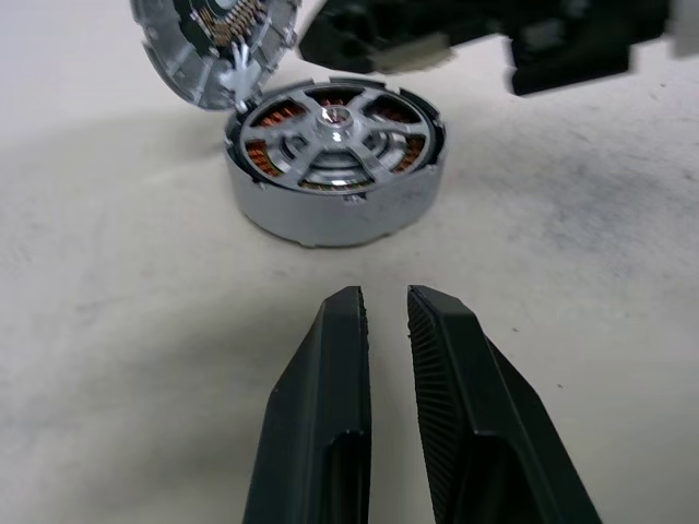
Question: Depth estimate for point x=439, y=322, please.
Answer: 0.076 m

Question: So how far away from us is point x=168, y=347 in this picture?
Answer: 0.133 m

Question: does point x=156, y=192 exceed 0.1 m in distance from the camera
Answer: yep

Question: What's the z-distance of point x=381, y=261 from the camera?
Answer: 0.159 m

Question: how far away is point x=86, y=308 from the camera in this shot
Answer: 0.143 m

